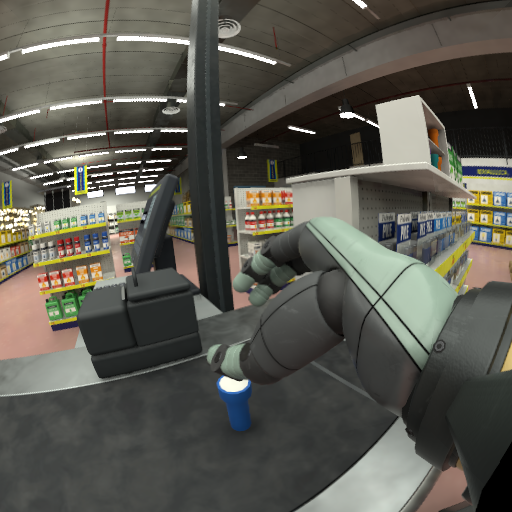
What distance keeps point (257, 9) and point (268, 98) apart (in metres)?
4.41

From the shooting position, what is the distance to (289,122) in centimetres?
1057.0

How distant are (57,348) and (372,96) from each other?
11.14 metres

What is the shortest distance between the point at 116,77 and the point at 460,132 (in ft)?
42.77

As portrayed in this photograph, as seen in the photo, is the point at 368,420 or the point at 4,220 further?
the point at 4,220

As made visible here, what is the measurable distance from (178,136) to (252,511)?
13.82m

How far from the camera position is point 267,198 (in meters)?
2.84

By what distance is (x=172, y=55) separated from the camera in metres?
4.26

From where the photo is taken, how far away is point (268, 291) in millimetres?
223

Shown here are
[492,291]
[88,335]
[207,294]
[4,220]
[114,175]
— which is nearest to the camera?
[492,291]

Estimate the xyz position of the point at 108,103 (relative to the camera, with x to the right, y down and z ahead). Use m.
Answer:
(-5.259, -5.437, 5.885)

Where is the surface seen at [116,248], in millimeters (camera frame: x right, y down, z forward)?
(-6113, -329, 8968)

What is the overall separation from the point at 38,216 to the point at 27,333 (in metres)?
1.48

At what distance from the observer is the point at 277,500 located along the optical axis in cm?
14.2

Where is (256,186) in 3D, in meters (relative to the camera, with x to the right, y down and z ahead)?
(0.030, -4.163, 13.555)

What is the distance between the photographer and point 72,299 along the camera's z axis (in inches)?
82.40

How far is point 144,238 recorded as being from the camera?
622mm

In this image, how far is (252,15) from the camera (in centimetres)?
310.2

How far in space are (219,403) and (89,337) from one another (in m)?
0.24

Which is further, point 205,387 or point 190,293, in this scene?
point 190,293

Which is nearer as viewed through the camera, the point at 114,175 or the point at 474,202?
the point at 474,202

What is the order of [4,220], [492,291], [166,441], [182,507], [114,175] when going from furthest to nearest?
[114,175], [4,220], [166,441], [182,507], [492,291]

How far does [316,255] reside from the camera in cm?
11.8
